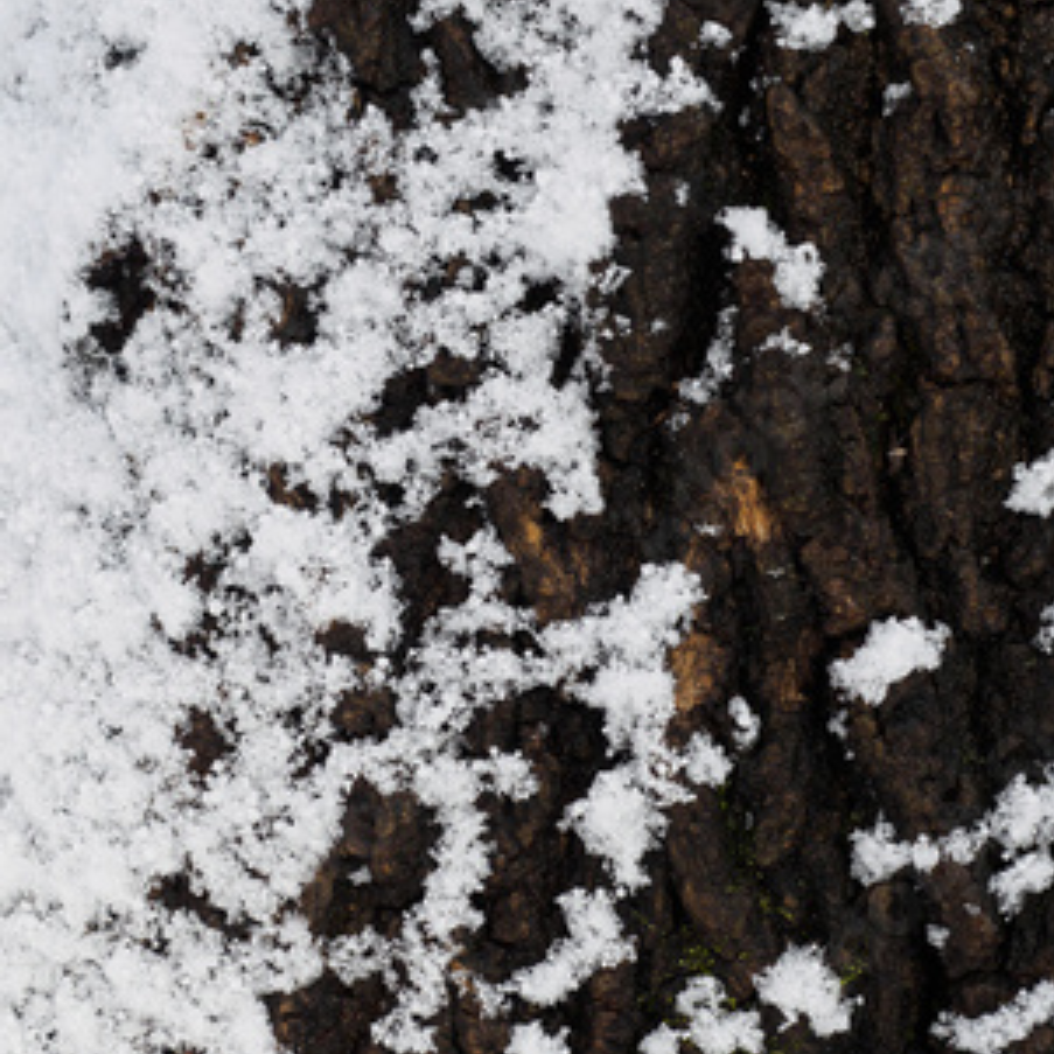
| the snow crust at [891, 656] camera depth | 16 inches. |
